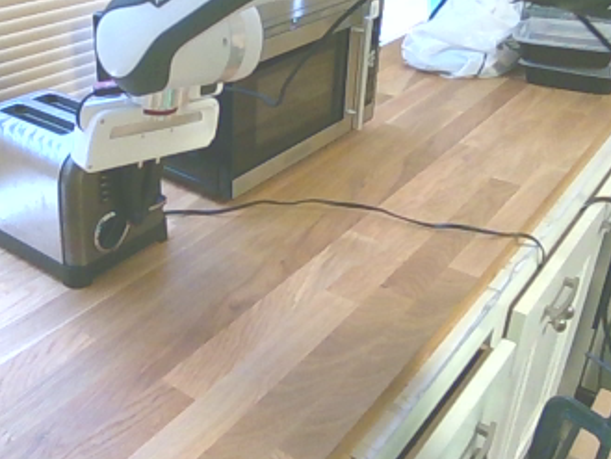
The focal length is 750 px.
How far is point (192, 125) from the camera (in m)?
0.93
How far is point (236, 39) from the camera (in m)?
0.76
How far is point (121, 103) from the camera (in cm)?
85.9
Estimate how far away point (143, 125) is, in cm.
88.4
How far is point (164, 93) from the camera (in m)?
0.85
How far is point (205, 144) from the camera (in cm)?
96.4
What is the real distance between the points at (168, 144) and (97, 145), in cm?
10.5
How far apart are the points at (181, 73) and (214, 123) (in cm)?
22.8
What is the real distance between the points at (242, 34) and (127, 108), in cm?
17.1
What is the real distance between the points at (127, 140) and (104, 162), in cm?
3.7
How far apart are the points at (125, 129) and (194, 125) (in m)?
0.10
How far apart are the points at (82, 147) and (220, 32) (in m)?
0.21
